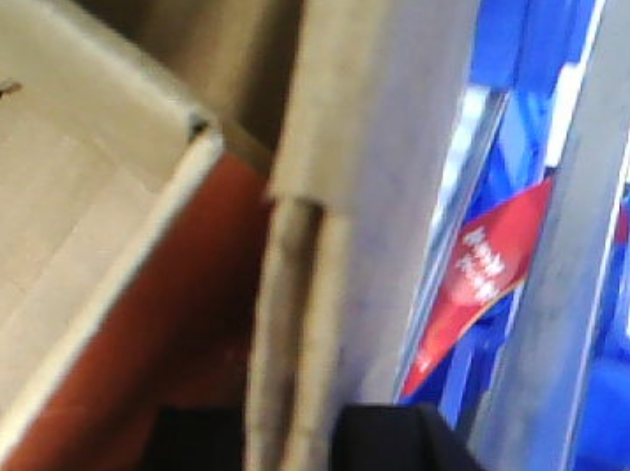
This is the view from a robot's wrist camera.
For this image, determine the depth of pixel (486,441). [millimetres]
It's 377 mm away.

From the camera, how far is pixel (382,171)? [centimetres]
I'd estimate 10.4 cm.

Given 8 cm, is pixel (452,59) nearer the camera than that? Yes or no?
No.

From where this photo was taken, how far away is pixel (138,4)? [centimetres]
Roughly 32.8 cm.

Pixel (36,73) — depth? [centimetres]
That's 22.3 cm.

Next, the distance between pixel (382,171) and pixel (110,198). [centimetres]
About 21.4 cm.

